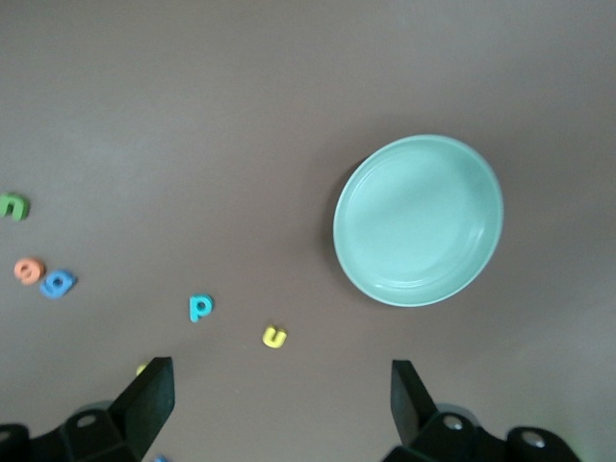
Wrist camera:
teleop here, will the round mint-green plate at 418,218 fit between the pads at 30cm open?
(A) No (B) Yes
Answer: B
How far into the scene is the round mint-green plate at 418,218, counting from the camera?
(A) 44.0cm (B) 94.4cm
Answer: A
